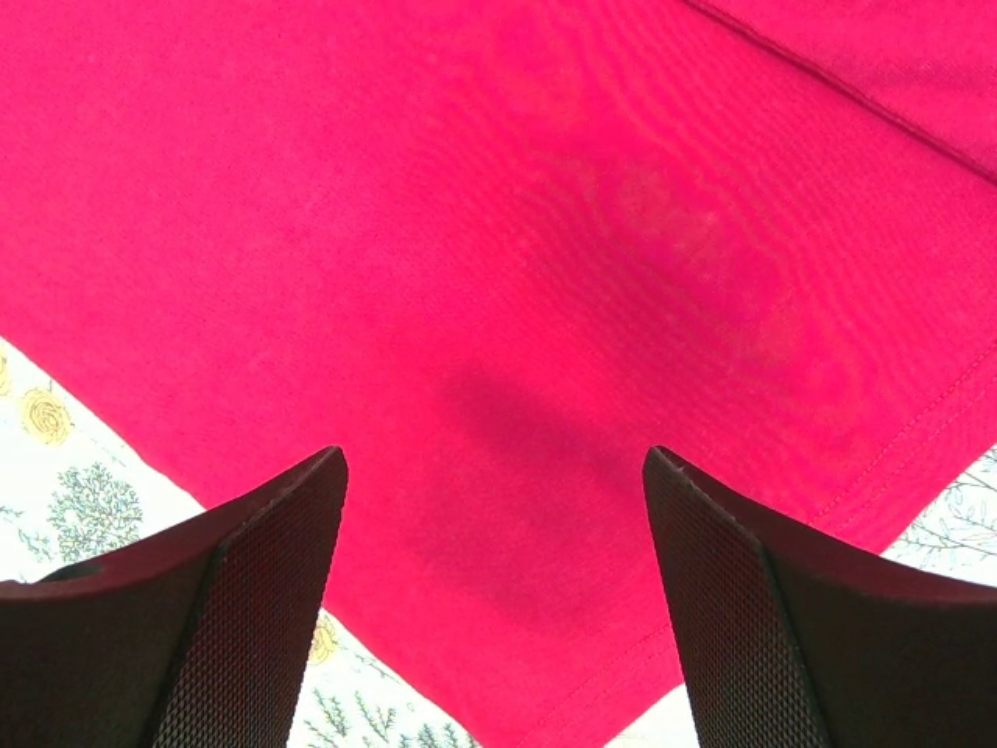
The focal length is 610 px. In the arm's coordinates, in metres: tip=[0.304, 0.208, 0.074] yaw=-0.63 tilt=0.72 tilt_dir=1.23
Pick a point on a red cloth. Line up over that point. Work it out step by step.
Red cloth: pixel (496, 248)
Spot straight below the gripper: (538, 406)
Error right in the image ≈ -0.014 m
Error up in the image ≈ 0.052 m
Image right, in the arm's axes = (cos(yaw), sin(yaw)) = (cos(-0.63), sin(-0.63)) = (0.808, -0.589)
Image up, in the arm's axes = (-sin(yaw), cos(yaw)) = (0.589, 0.808)
Move = error right * image right + error up * image up = -0.014 * (0.808, -0.589) + 0.052 * (0.589, 0.808) = (0.019, 0.050) m
Goal = tip + move = (0.304, 0.208) + (0.019, 0.050) = (0.323, 0.258) m
Length of the move = sqrt(0.019^2 + 0.050^2) = 0.053 m
Lined up already (within 0.02 m)? 0.053 >= 0.02, so no
